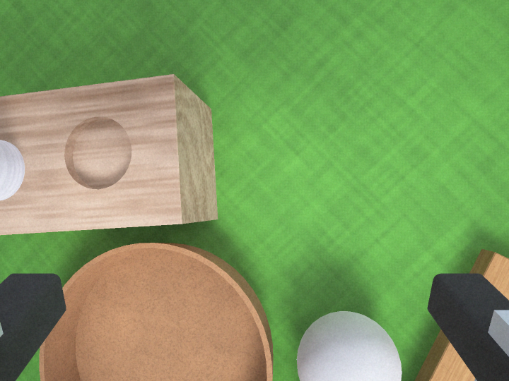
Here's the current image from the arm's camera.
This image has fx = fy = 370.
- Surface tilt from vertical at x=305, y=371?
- approx. 35°
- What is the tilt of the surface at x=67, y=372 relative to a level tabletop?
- approx. 84°
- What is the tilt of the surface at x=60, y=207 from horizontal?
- approx. 0°
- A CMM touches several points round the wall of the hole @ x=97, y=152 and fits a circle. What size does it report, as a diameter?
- approx. 3.4 centimeters
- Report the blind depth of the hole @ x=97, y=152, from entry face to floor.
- approx. 0.6 centimeters
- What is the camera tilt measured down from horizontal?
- approx. 80°
